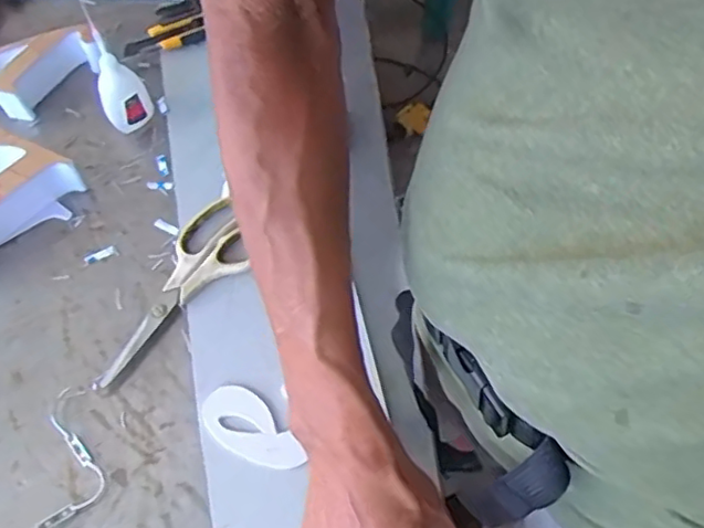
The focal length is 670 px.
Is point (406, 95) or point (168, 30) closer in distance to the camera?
point (168, 30)

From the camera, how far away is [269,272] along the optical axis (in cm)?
35.4

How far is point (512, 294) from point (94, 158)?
0.481 m

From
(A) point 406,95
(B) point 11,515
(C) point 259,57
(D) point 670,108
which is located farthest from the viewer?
(A) point 406,95

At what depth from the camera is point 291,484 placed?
47.6cm

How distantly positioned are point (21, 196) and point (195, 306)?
0.607 feet

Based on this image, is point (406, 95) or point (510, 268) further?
point (406, 95)

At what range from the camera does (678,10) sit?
0.649 feet

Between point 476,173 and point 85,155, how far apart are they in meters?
0.462

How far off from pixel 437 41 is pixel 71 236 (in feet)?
4.320

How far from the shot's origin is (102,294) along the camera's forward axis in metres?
0.560

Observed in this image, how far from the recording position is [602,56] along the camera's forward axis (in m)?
0.241

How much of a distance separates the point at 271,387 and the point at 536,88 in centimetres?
32.5

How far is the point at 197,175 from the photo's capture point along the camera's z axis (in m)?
0.612

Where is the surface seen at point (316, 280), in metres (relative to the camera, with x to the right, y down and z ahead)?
(-0.018, 0.008, 0.342)

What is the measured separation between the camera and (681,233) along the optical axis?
0.229 meters

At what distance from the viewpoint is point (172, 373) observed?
0.527 meters

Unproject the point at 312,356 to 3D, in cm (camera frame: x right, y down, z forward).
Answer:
(-2.1, 4.7, 34.4)

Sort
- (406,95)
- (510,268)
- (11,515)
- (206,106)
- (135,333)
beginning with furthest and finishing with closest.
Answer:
1. (406,95)
2. (206,106)
3. (135,333)
4. (11,515)
5. (510,268)

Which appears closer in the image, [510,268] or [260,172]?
[510,268]

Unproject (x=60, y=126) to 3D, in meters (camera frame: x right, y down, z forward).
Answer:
(-0.291, -0.137, 0.660)

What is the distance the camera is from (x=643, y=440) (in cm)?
27.0

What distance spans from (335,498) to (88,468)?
23.3 centimetres
